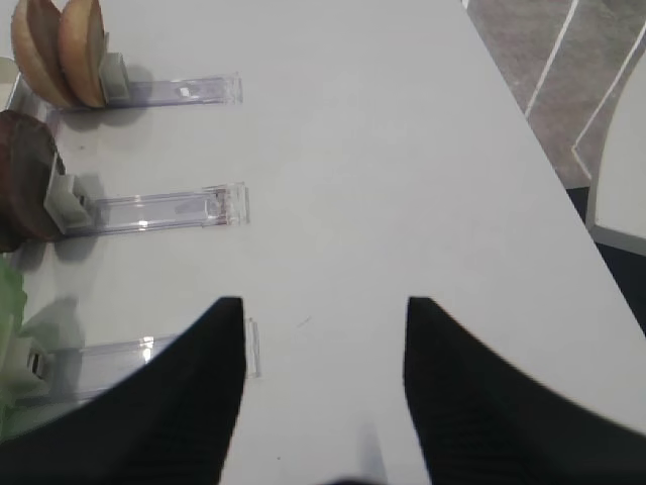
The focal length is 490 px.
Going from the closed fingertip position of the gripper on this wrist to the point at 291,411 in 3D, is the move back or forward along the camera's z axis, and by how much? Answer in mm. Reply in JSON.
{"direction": "forward", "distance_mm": 189}

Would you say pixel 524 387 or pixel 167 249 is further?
pixel 167 249

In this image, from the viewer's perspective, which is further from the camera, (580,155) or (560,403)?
(580,155)

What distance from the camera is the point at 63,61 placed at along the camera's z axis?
40.0cm

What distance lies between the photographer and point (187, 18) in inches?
22.25

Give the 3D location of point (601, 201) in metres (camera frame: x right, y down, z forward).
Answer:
(0.242, -0.023, 0.438)

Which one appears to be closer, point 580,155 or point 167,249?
point 167,249

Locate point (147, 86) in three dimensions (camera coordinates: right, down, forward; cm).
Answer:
(-17.6, -13.9, 49.1)

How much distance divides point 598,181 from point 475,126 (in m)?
0.119

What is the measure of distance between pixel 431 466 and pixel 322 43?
513 millimetres

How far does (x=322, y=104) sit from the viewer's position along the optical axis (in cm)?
48.7

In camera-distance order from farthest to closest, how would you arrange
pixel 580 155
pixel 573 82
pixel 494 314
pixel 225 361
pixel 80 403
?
pixel 573 82
pixel 580 155
pixel 494 314
pixel 80 403
pixel 225 361

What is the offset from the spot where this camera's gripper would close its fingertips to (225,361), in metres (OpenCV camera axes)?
(-0.020, 0.002, -0.021)

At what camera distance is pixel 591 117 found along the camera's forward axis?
1483 millimetres

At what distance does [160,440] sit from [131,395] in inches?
0.56

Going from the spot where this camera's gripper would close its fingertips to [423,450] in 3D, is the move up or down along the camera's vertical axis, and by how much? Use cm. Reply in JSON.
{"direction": "down", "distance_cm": 2.3}

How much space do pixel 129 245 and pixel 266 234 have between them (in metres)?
0.105

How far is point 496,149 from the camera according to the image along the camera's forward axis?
457 millimetres

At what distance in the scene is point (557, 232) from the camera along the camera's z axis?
1.321 ft

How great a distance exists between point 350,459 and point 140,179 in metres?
0.277

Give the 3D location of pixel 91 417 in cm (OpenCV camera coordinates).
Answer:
(-3.2, 2.6, 6.9)

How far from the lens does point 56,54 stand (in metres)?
0.398

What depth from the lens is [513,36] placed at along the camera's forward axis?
1718mm

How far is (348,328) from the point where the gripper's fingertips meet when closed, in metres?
0.229

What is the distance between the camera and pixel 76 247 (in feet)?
1.237

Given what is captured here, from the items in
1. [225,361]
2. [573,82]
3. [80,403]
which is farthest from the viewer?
[573,82]

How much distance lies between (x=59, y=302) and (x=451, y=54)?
0.450 m
